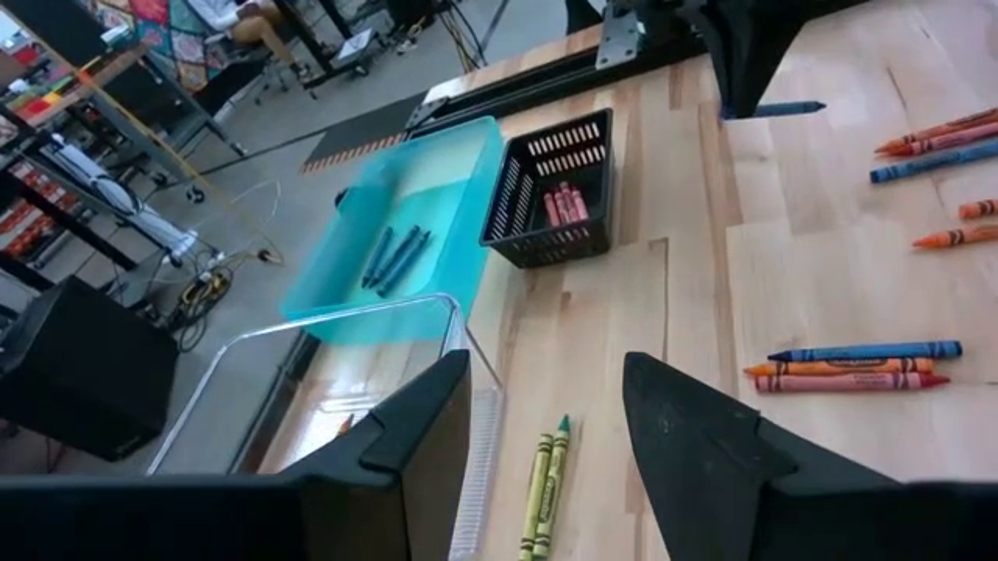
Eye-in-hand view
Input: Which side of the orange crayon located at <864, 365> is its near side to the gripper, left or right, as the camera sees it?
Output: left
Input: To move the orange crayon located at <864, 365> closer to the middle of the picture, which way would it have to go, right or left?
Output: left
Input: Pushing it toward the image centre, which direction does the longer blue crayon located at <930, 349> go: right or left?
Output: left
